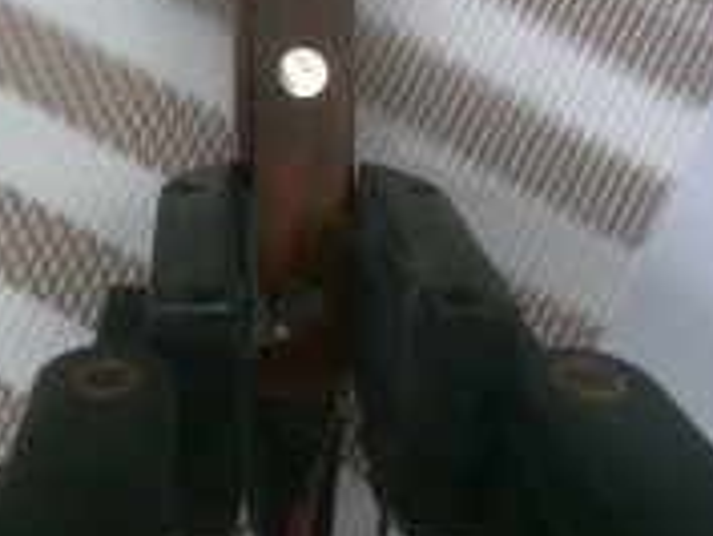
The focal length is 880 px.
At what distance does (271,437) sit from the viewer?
0.297ft

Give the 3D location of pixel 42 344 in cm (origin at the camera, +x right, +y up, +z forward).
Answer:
(-4.1, -1.0, 11.2)

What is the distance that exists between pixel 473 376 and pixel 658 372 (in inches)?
2.47

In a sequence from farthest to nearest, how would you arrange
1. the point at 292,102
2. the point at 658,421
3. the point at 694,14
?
the point at 694,14 > the point at 292,102 > the point at 658,421

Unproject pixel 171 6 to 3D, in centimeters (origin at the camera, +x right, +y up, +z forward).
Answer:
(-2.6, 3.7, 11.8)

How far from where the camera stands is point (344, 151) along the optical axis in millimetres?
92

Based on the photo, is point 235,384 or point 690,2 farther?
point 690,2

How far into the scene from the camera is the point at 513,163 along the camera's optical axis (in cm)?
12.7

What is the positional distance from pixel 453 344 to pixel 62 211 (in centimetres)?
6.2

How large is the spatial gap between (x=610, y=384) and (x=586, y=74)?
6.9 cm

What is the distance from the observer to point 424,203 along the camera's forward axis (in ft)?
0.295

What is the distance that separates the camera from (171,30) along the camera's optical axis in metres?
0.118

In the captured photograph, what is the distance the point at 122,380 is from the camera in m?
0.066

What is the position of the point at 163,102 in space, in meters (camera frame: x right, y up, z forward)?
(-0.027, 0.023, 0.117)

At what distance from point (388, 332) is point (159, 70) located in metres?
0.057

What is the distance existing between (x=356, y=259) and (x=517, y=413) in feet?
0.081

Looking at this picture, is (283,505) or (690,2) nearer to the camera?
(283,505)

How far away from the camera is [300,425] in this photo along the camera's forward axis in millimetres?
91

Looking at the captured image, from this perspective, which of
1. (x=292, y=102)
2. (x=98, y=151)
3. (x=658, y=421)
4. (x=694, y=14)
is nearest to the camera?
(x=658, y=421)

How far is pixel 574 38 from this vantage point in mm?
131

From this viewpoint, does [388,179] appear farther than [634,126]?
No

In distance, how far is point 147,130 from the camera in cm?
11.6

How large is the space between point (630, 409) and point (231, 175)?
1.71 inches
